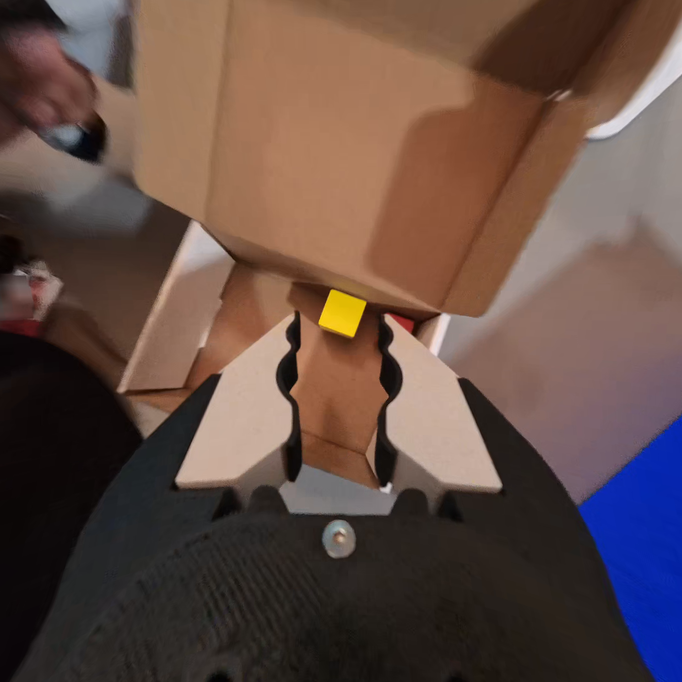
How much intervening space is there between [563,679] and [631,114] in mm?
360

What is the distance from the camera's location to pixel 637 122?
233mm

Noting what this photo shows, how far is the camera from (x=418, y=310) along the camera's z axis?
0.172 metres

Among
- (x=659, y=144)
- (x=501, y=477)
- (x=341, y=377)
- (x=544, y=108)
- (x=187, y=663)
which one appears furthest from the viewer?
(x=659, y=144)

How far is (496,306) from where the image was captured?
219mm

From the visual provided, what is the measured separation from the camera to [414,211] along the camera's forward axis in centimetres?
14.5

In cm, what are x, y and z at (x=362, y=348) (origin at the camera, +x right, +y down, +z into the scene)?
(1.6, 0.6, 21.3)

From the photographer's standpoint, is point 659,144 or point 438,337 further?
point 659,144

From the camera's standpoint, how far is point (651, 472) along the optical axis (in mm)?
191

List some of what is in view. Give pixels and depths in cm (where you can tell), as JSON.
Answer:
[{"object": "yellow cube", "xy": [341, 313], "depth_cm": 18.8}, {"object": "red cube", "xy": [404, 324]}]

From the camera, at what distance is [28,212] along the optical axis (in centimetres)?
21.7

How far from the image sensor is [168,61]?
0.117 meters

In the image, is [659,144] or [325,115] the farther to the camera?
[659,144]

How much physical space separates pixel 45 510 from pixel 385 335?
0.255 meters

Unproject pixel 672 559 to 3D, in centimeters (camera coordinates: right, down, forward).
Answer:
(16.8, 11.0, 14.5)

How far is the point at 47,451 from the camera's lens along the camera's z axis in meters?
0.207

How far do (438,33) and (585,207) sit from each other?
19.1 cm

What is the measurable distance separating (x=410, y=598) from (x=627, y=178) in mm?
333
